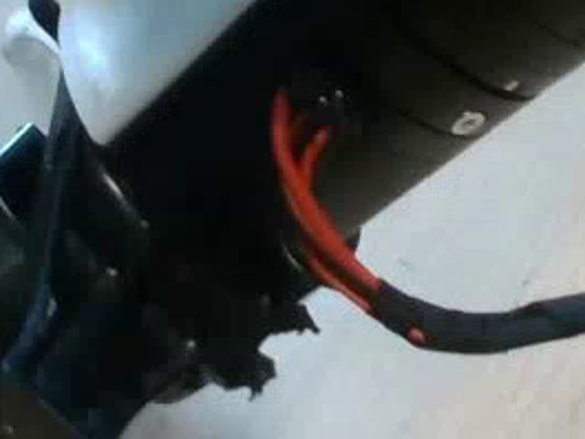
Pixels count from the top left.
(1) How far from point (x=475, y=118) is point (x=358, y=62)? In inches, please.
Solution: 0.8 inches
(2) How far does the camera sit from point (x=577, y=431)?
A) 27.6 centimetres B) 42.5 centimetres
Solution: B)
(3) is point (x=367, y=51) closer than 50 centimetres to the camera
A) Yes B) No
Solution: A)
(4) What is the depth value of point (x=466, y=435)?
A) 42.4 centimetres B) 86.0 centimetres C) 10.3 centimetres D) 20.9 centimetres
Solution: A)
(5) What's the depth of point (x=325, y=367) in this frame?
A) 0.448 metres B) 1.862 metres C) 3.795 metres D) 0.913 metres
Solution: A)
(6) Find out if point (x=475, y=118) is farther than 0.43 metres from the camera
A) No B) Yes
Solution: A)
